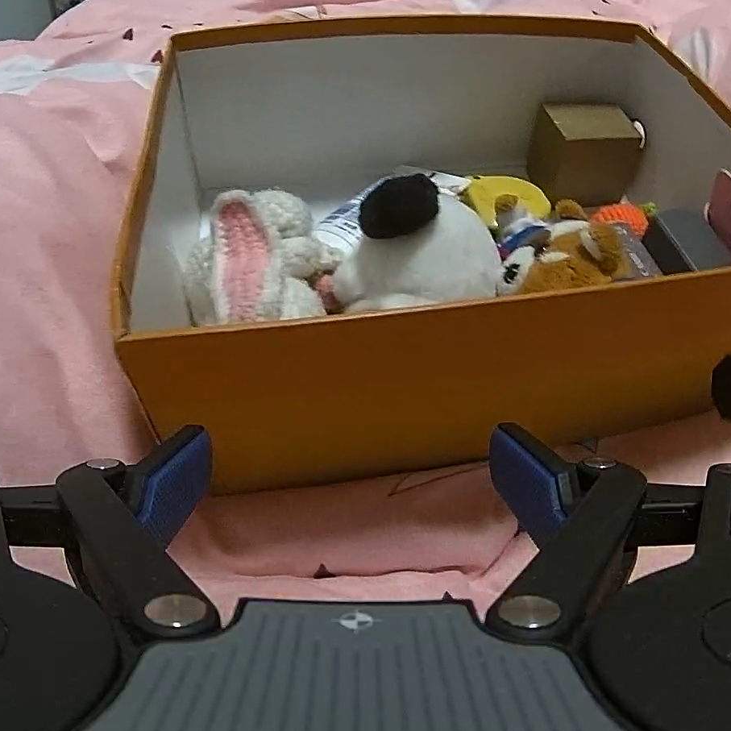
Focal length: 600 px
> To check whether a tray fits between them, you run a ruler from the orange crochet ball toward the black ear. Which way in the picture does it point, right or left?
left
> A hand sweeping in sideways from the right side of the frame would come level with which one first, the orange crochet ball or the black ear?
the orange crochet ball
